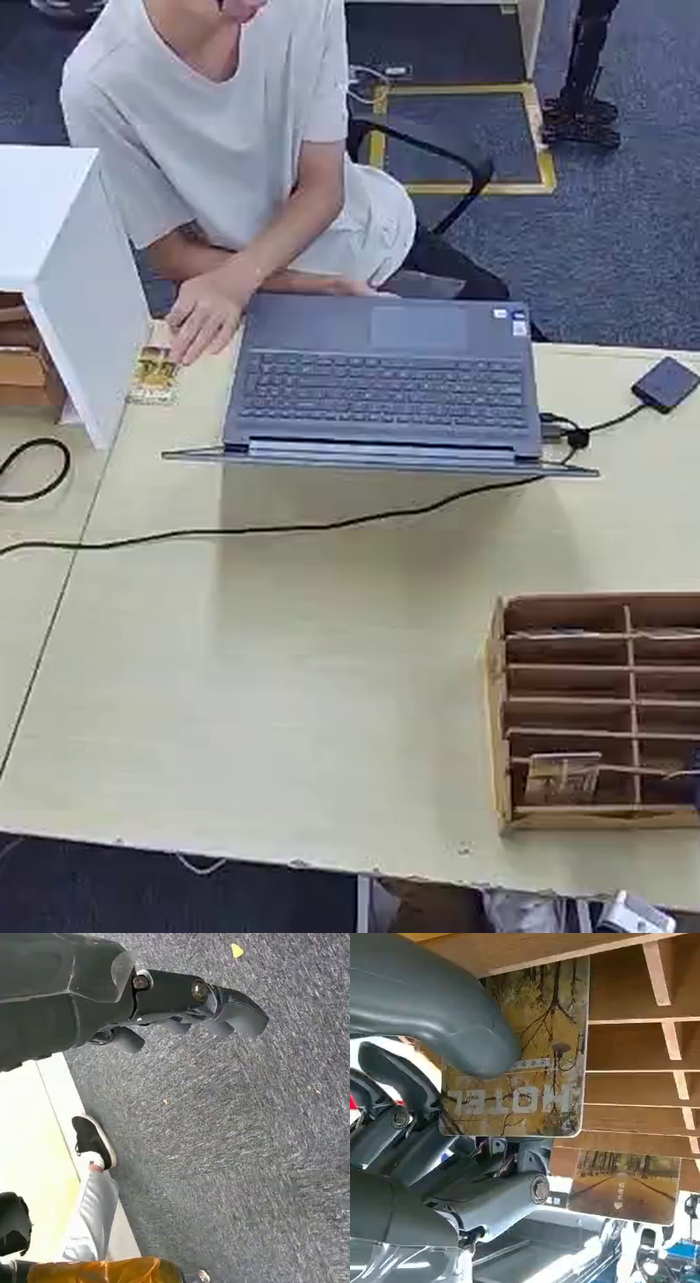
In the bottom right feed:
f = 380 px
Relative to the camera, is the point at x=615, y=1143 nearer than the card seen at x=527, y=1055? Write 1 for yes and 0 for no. 0
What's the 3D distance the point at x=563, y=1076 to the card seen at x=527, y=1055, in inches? roughly 0.6 in
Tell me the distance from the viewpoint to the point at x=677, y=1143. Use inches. Close to 7.0 in.
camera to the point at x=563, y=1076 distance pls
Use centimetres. 10.3 cm.
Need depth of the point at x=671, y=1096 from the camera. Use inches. Approximately 5.6 in.
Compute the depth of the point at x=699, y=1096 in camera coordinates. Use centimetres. 13.7 cm.
